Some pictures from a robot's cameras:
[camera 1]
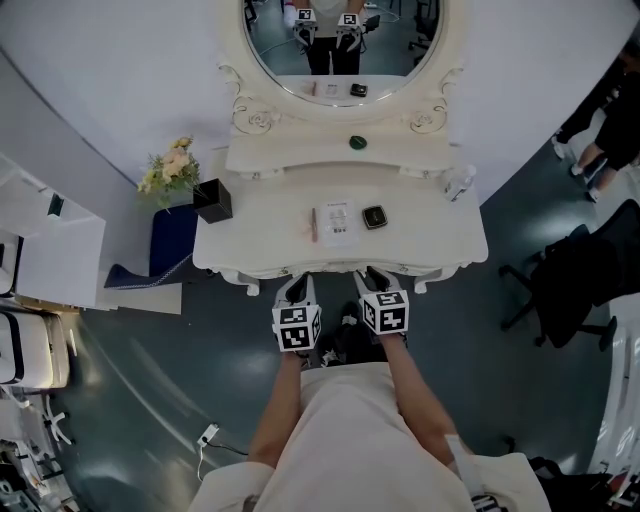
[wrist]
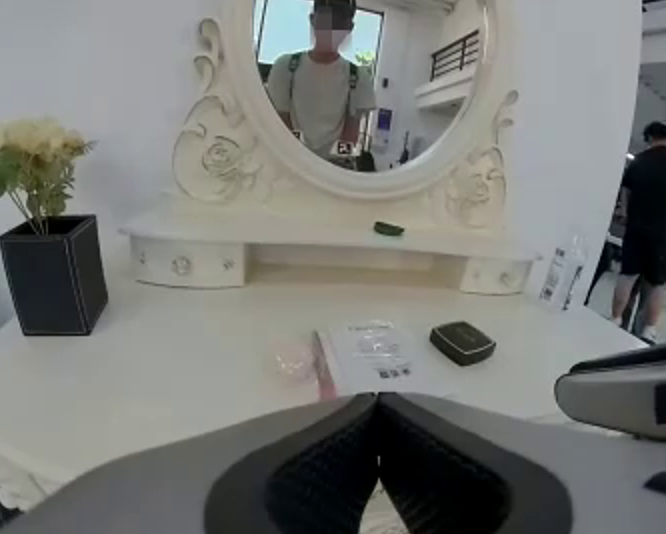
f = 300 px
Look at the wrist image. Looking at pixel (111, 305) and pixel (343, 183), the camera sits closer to pixel (111, 305).
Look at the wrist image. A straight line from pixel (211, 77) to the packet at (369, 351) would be 0.481m long.
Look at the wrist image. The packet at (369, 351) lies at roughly 0.349m from the camera.
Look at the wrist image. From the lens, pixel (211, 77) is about 0.430m away.
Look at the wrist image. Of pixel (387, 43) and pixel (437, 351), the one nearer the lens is pixel (437, 351).
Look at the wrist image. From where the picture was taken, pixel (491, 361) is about 0.346m away.
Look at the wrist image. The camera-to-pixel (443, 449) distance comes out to 0.070m.
